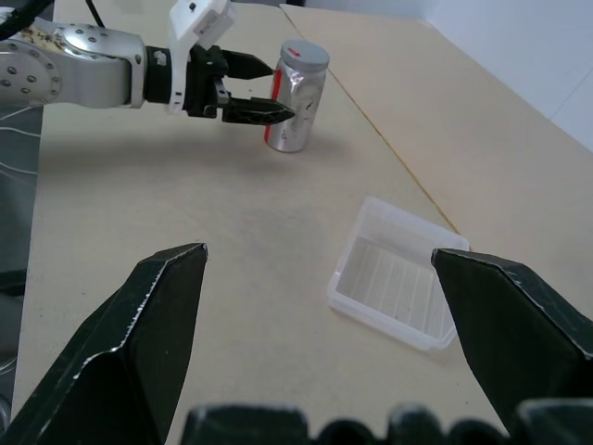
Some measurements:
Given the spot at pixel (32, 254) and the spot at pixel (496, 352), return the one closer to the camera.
the spot at pixel (496, 352)
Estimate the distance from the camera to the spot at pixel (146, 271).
approximately 7.3cm
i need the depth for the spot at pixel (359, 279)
approximately 31.4cm
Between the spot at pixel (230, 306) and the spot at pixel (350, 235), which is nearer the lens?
the spot at pixel (230, 306)
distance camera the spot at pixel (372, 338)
approximately 27.9cm
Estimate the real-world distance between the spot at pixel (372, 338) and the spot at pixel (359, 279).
approximately 5.3cm
